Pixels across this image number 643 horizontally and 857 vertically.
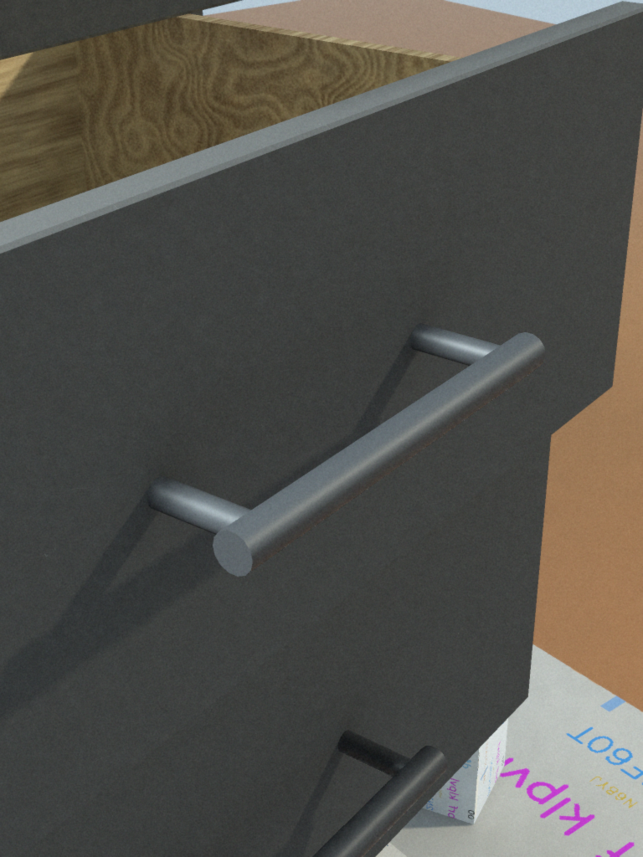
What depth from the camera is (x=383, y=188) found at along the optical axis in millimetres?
368

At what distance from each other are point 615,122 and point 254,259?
7.61 inches

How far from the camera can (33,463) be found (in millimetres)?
288

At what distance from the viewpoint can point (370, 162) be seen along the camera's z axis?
359 mm

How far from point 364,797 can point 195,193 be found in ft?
0.925

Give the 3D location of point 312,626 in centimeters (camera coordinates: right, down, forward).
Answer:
(-0.3, 6.3, 44.9)

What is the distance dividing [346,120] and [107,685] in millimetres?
147

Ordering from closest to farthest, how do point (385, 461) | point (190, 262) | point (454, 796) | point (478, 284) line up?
point (190, 262) < point (385, 461) < point (478, 284) < point (454, 796)

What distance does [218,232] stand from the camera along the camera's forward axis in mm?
316

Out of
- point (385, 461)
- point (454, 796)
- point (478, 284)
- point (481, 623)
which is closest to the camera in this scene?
point (385, 461)

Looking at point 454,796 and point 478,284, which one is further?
point 454,796

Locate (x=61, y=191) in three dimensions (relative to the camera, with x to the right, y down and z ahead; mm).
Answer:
(-118, -108, 643)

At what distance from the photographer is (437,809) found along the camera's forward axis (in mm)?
804

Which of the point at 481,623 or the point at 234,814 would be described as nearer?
the point at 234,814

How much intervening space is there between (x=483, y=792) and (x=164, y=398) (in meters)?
0.546

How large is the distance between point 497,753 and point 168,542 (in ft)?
1.732

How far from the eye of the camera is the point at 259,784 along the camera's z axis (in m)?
0.449

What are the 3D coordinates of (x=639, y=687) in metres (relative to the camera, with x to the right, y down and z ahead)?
(0.434, 0.354, 1.938)

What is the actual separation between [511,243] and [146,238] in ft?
0.553

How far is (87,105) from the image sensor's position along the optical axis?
634 mm

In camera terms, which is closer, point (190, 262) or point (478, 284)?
point (190, 262)

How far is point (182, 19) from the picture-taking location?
582mm

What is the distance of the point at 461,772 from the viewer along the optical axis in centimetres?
78.4
